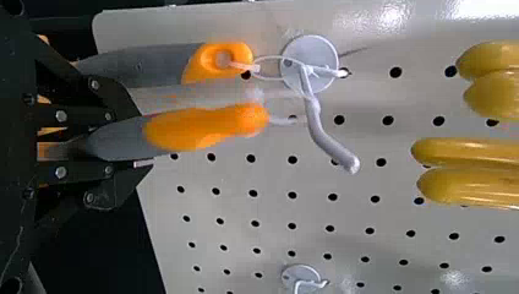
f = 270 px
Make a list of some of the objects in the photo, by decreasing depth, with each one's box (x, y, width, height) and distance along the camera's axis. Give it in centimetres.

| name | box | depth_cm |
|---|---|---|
| white pegboard | [94, 0, 425, 294] | 21.3 |
| white zip tie | [269, 115, 28, 11] | 17.3 |
| white zip tie | [251, 55, 99, 26] | 15.3 |
| white zip tie | [229, 61, 32, 11] | 15.1 |
| yellow handled tool | [181, 43, 72, 42] | 14.9 |
| yellow handled tool | [411, 137, 108, 36] | 9.2 |
| yellow handled tool | [417, 169, 102, 40] | 7.7 |
| yellow handled tool | [457, 40, 62, 40] | 6.7 |
| yellow handled tool | [464, 71, 55, 49] | 6.0 |

